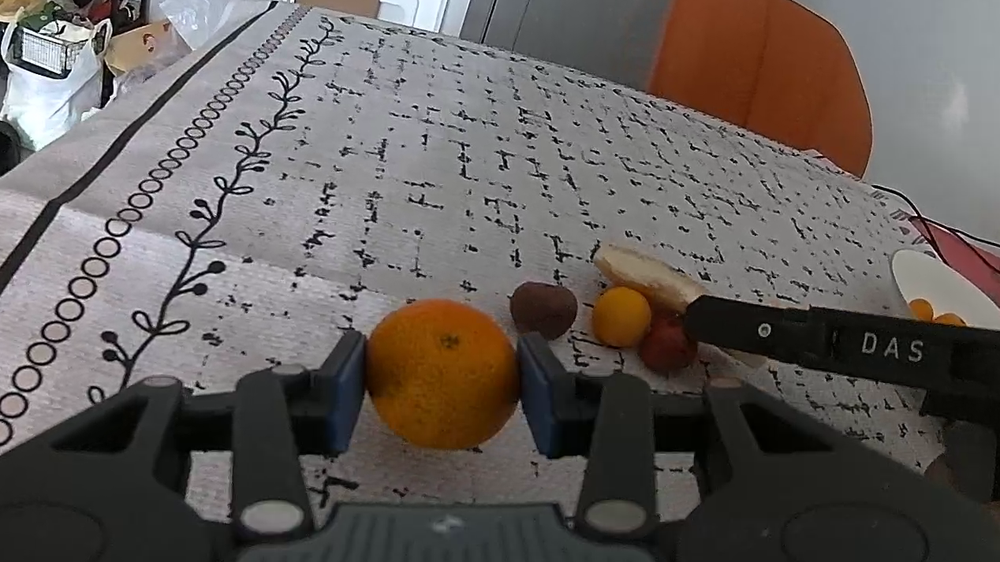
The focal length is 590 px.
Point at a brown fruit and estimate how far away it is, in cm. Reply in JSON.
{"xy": [540, 307], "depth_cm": 21.8}
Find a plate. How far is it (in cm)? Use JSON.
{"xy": [922, 276], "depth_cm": 33.0}
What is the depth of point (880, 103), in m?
1.061
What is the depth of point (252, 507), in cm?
6.1
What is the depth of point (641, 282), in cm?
22.9
